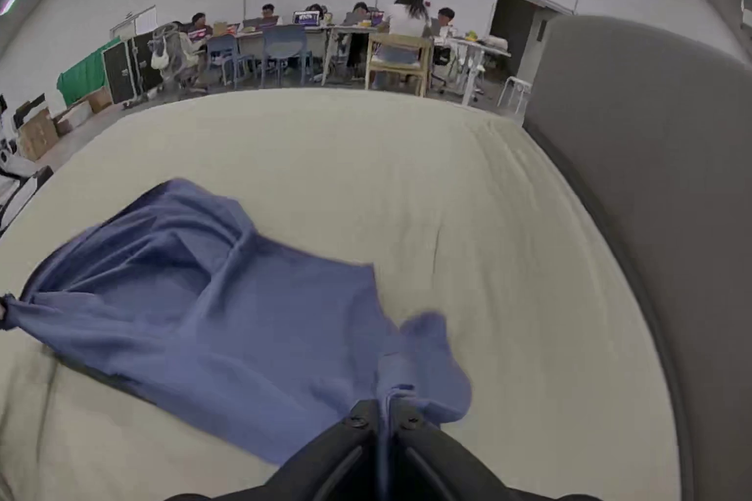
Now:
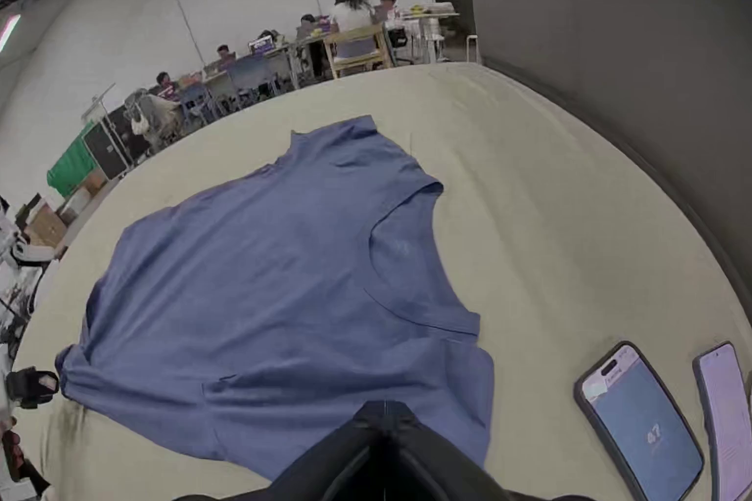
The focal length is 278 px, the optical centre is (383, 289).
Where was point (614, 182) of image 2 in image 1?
[620, 348]
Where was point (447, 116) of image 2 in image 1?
[482, 203]
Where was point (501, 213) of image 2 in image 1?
[508, 379]
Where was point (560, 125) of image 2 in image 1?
[589, 251]
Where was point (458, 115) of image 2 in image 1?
[493, 205]
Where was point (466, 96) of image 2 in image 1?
[505, 175]
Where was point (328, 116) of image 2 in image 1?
[352, 146]
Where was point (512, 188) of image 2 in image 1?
[527, 345]
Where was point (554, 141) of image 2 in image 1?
[580, 276]
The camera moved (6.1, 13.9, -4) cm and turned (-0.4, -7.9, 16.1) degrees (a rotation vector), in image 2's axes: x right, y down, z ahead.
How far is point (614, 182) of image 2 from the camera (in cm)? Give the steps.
Match in image 1: (620, 348)
Lens distortion: too large to triangulate
Depth ≈ 30.1 cm
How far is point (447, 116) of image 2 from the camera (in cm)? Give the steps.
Match in image 1: (482, 203)
Lens distortion: too large to triangulate
Depth ≈ 48.6 cm
